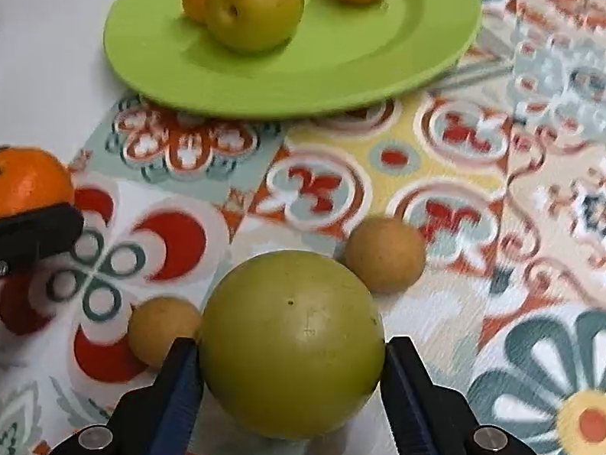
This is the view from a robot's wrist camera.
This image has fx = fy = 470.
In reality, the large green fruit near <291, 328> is 5cm wide.
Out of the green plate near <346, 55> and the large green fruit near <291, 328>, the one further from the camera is the green plate.
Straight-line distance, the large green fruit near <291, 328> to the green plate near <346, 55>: 17cm.
